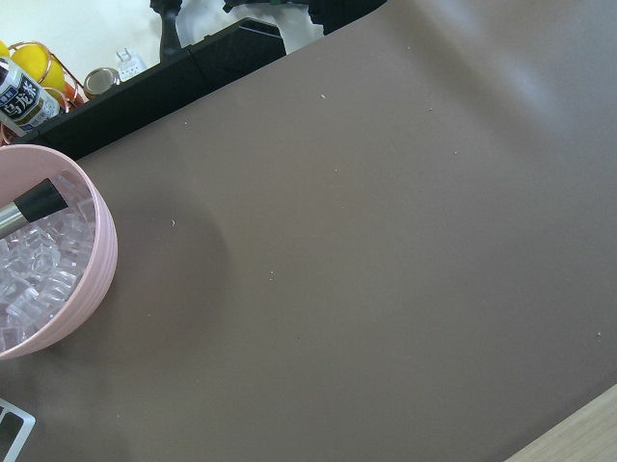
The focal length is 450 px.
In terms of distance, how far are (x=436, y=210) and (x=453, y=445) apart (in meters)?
0.214

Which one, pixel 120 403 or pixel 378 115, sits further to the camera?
pixel 378 115

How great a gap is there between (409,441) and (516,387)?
10.3 cm

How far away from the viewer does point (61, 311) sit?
0.357 meters

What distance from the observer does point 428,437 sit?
0.379m

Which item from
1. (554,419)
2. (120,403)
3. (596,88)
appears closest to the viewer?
(554,419)

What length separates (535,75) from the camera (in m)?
0.485

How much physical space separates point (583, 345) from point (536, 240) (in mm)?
101

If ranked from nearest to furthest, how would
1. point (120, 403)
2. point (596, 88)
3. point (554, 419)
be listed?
point (554, 419)
point (120, 403)
point (596, 88)

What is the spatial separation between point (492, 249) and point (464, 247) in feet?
0.084

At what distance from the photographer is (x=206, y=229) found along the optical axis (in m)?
0.473

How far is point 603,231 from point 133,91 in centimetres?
49.7

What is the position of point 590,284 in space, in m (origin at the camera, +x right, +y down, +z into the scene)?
(0.256, 0.047, 0.405)

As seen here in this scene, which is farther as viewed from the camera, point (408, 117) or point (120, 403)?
point (408, 117)

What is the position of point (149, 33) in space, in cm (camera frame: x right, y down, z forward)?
(-23.9, -30.2, 67.5)

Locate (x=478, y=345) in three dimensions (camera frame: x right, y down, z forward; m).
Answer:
(0.152, 0.100, 0.399)

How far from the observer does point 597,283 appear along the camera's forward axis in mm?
404

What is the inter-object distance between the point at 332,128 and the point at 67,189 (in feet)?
0.901

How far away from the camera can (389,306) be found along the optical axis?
421 millimetres

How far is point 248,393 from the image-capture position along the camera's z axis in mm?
410

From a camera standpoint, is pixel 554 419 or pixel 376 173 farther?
pixel 376 173

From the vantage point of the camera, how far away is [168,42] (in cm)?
65.0

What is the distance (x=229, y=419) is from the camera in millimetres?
404
